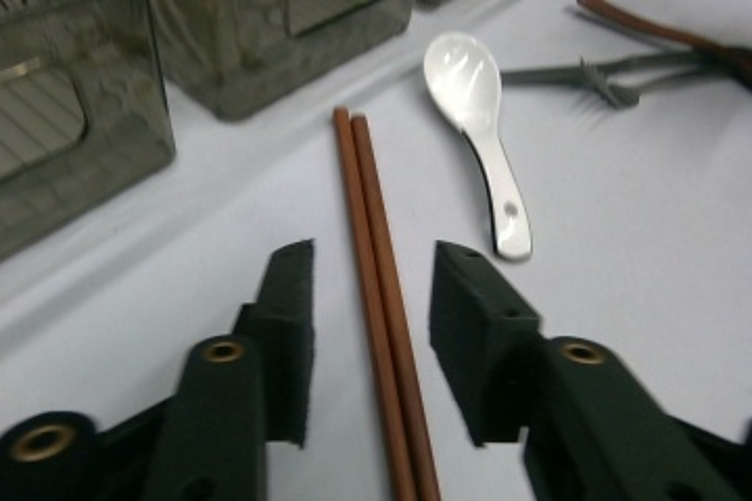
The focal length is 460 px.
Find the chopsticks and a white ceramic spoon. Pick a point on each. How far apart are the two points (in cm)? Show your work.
Chopsticks: at (377, 272), depth ≈ 17.7 cm
White ceramic spoon: at (477, 115), depth ≈ 22.5 cm
Difference in the image plane ≈ 9.3 cm
Depth difference = 22.5 − 17.7 = 4.8 cm
Total distance = √(difference in the image plane² + depth difference²) = √(9.3² + 4.8²) = 10.5 cm
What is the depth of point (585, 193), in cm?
22.0
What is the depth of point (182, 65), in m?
0.209
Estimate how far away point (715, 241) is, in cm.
21.2
